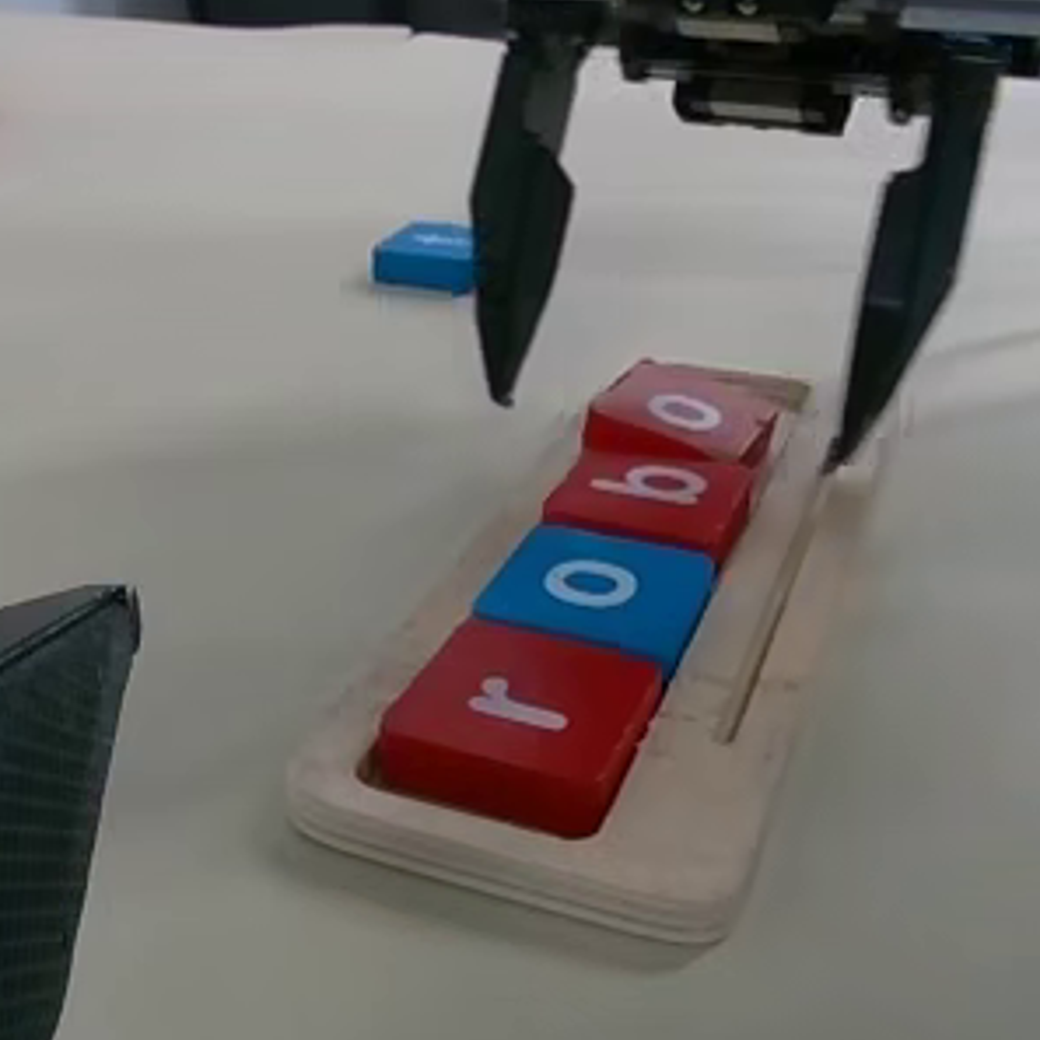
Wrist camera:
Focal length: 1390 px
Distance (the red block at (520, 726), the blue block at (621, 593)) = 0.036 metres.
estimated width of the red block at (520, 726) = 0.031 metres.
the red block at (520, 726)/the blue block at (621, 593) closer to camera = The red block.
